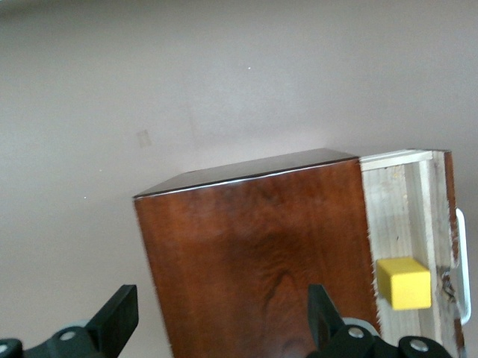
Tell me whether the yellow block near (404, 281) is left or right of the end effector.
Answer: right
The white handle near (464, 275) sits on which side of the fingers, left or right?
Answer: right
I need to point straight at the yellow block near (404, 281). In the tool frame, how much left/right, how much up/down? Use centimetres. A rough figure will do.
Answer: 21 cm right and 8 cm down
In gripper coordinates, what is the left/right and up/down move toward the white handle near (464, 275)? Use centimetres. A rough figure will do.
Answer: 27 cm right and 6 cm down
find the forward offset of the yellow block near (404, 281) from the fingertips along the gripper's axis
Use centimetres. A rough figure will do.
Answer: 19 cm
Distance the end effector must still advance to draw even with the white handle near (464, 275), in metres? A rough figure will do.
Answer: 0.17 m
